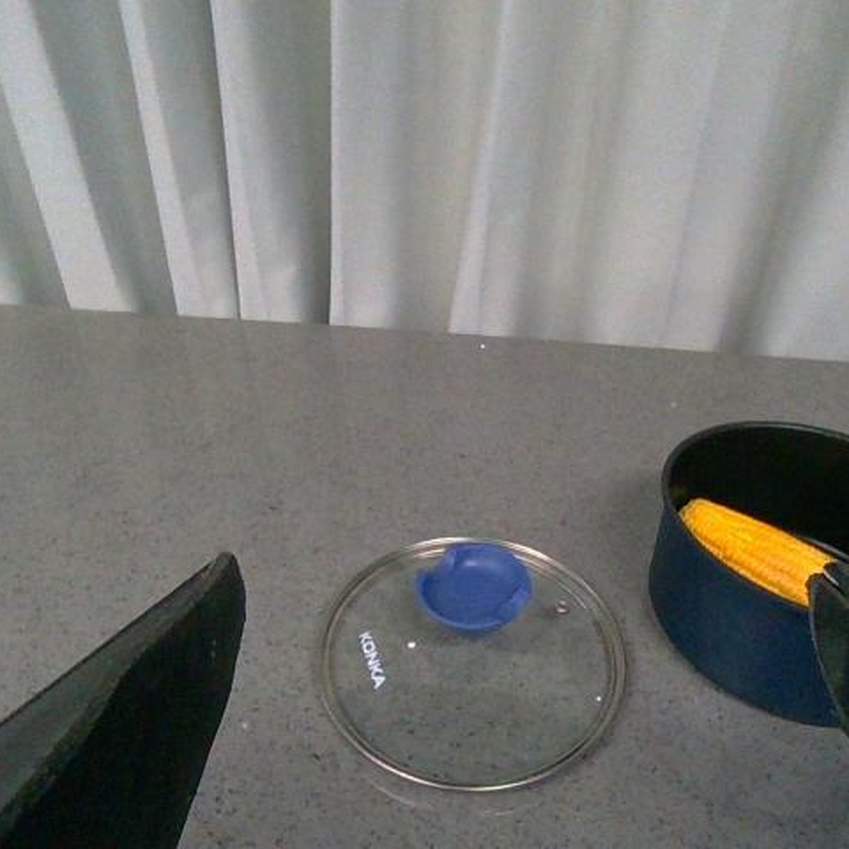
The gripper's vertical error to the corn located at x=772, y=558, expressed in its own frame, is 17 cm down.
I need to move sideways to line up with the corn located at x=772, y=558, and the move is 16 cm to the right.
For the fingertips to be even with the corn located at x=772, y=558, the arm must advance 21 cm.
